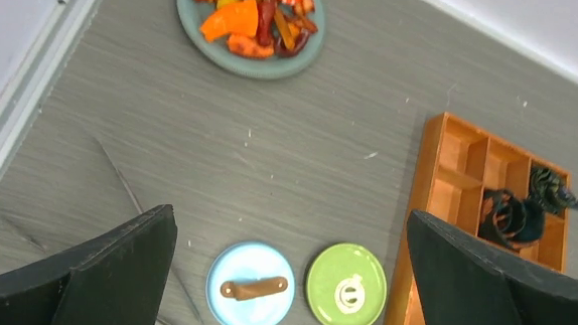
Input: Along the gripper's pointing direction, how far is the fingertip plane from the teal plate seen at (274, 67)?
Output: 38.2 centimeters
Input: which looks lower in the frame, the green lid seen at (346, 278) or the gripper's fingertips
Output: the green lid seen at (346, 278)
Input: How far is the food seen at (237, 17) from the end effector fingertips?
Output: 42.5 centimeters
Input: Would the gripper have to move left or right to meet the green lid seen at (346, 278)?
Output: right
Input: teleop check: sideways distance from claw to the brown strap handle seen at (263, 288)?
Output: left: 3.8 centimeters
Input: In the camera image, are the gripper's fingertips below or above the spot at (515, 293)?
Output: above
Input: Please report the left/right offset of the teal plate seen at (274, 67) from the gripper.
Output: left: 3.1 centimeters
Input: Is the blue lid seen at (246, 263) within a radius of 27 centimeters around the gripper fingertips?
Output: no
